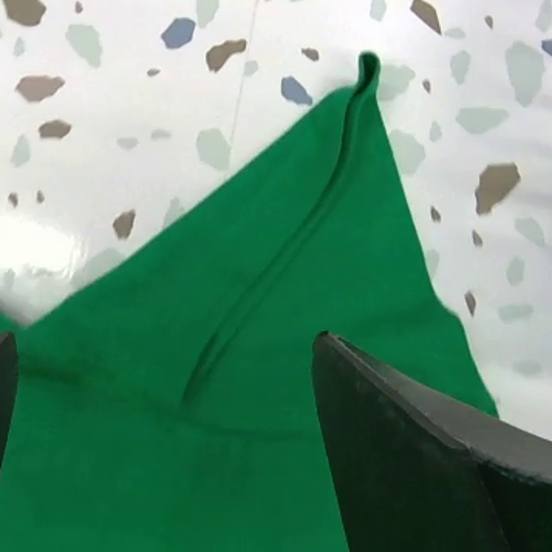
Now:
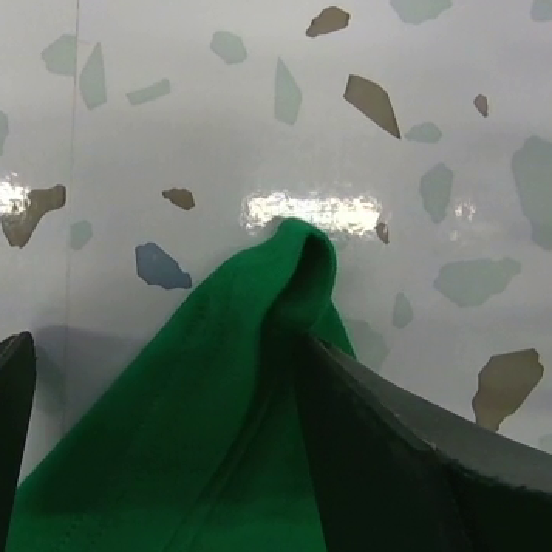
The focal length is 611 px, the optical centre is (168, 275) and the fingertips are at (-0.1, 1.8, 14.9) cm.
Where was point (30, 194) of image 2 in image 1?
[225, 42]
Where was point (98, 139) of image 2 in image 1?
[268, 17]
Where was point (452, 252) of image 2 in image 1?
[467, 102]
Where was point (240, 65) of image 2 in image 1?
out of view
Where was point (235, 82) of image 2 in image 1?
out of view
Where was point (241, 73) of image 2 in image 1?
out of view
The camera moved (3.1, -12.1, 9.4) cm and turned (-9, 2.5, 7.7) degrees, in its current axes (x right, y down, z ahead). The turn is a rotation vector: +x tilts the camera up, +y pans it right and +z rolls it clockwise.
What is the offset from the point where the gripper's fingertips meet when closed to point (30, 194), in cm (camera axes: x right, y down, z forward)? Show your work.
Match in image 1: (225, 42)
Lens distortion: small
With the camera's turn undone = (225, 42) rotated by (9, -2.5, -7.7) degrees = (161, -79)
Shift in y = -79 - 194 = -273 px
Pixels from centre = -79 - 275 = -354 px
Depth = (focal length · move down - pixels from centre · move ahead) / shift = (611 · (-12.1) - (-354) · 9.4) / (-273) = (-7393.1 - (-3327.6)) / (-273) = -4065.5 / (-273) = 14.9 cm
Right of the camera = (x - centre x) · depth / focal length = (30 - 168) · 14.9 / 611 = -3.4 cm
Down from the camera = (y - centre y) · depth / focal length = (194 - 275) · 14.9 / 611 = -2.0 cm
From the fingertips = (right, down, depth) - fingertips = (-3.4, -2.0, 14.9) - (-0.1, 1.8, 14.9) = (-3.3, -3.8, 0.0) cm
Between the fingers? no
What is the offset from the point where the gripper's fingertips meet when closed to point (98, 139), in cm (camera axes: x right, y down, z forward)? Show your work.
Match in image 1: (268, 17)
Lens distortion: small
With the camera's turn undone = (268, 17) rotated by (9, -2.5, -7.7) degrees = (203, -114)
Shift in y = -114 - 139 = -253 px
Pixels from centre = -114 - 275 = -389 px
Depth = (focal length · move down - pixels from centre · move ahead) / shift = (611 · (-12.1) - (-389) · 9.4) / (-253) = (-7393.1 - (-3656.6)) / (-253) = -3736.5 / (-253) = 14.8 cm
Right of the camera = (x - centre x) · depth / focal length = (98 - 168) · 14.8 / 611 = -1.7 cm
Down from the camera = (y - centre y) · depth / focal length = (139 - 275) · 14.8 / 611 = -3.3 cm
From the fingertips = (right, down, depth) - fingertips = (-1.7, -3.3, 14.8) - (-0.1, 1.8, 14.9) = (-1.6, -5.1, -0.1) cm
Between the fingers? no
